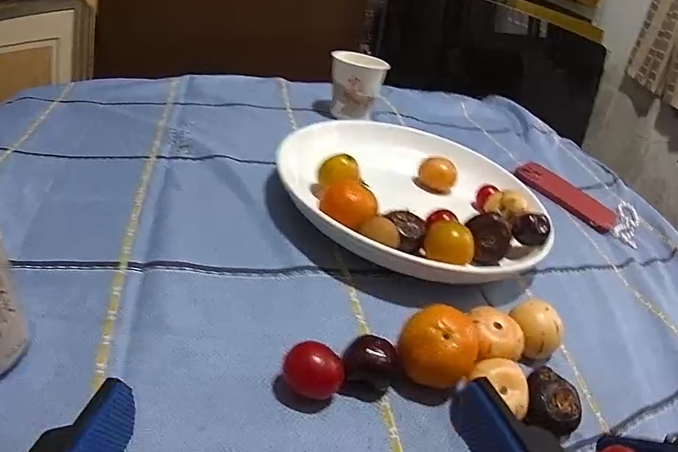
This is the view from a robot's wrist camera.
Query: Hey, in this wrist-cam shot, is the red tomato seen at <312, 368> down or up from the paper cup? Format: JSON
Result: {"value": "down"}
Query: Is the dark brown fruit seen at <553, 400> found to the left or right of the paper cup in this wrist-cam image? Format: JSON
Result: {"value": "right"}
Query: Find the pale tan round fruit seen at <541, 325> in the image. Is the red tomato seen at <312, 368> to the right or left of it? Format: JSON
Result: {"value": "left"}
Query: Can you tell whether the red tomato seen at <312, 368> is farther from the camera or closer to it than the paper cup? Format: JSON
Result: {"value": "closer"}
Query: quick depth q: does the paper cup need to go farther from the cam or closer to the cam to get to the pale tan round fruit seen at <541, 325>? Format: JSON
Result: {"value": "closer"}
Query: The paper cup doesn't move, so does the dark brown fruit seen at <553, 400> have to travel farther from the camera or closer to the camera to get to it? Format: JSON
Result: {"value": "farther"}
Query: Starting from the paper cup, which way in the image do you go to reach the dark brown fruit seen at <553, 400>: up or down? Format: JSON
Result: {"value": "down"}
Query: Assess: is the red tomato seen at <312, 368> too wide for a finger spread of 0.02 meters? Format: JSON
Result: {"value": true}
